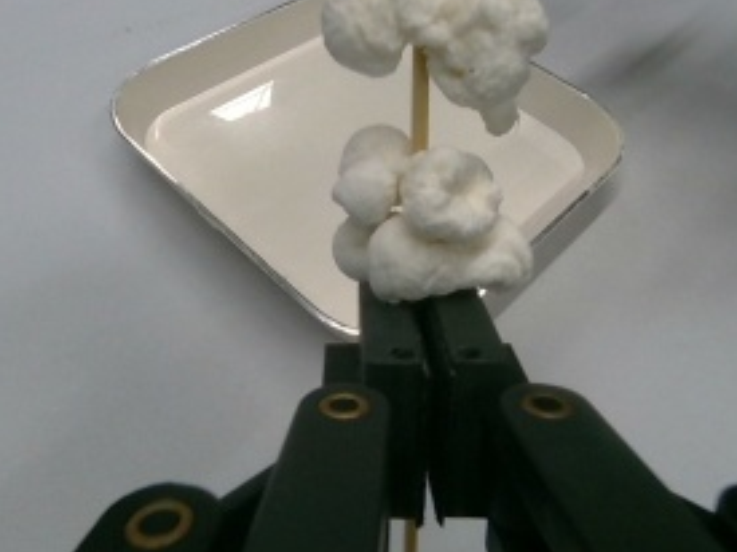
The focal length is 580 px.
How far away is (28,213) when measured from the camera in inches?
7.57

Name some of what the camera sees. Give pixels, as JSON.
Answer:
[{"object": "wooden skewer", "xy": [419, 100]}]

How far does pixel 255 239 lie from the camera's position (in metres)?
0.194

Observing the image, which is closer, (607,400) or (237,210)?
(607,400)

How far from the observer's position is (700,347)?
0.191 m

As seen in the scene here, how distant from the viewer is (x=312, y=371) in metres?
0.170

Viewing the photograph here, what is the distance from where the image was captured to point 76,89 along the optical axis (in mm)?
230

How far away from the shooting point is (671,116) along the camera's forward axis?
26.3cm

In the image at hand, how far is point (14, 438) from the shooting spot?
149mm

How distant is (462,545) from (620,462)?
0.326 ft

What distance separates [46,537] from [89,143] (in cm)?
13.9

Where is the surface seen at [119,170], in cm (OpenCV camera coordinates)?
(-9.1, -3.8, 20.8)

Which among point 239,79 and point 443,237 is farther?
point 239,79

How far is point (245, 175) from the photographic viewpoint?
0.210 m

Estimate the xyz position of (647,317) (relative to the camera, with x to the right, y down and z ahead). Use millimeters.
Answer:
(93, 14, 196)

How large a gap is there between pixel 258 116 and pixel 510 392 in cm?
18.5

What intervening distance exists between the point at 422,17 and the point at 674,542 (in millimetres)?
75

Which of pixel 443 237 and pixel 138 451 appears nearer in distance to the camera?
pixel 443 237
